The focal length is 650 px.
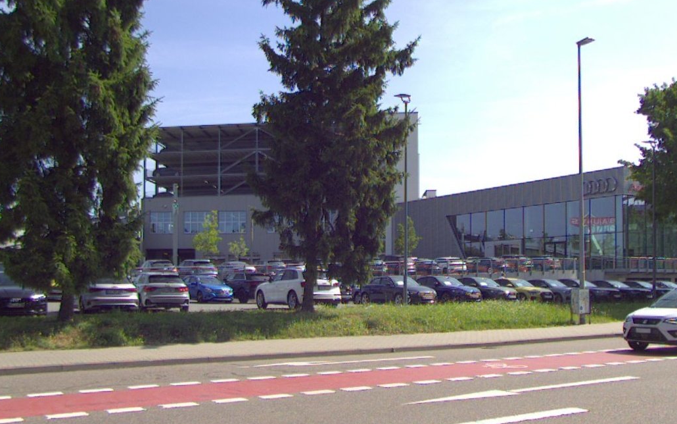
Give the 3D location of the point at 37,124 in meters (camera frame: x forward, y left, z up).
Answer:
(14.54, 6.82, 1.89)

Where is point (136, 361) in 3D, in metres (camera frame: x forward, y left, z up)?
(12.82, 4.11, -2.92)

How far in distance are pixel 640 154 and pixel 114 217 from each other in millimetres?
32581

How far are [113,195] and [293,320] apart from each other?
590 cm

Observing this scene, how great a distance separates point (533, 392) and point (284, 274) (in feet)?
55.9

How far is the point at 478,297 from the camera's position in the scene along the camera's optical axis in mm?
25600

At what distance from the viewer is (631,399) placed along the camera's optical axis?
26.8 ft

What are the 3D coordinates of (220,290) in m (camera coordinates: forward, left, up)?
(32.99, 6.10, -3.90)

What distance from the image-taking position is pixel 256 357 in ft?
44.5

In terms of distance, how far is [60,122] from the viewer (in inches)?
590

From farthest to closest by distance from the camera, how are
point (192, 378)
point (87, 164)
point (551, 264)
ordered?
point (551, 264)
point (87, 164)
point (192, 378)

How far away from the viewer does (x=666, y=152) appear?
32590mm

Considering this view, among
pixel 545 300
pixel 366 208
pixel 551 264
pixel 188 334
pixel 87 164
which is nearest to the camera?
pixel 87 164

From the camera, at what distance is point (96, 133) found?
1514 centimetres

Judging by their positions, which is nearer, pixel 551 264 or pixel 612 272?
pixel 551 264

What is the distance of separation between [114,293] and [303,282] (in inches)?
236

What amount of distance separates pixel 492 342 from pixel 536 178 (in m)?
54.8

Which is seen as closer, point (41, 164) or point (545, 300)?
point (41, 164)

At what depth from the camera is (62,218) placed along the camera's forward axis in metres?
15.1

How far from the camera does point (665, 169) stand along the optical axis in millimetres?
37784

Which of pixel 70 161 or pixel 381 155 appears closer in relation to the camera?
pixel 70 161

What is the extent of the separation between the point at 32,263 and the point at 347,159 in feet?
29.3

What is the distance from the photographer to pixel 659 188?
3795 centimetres
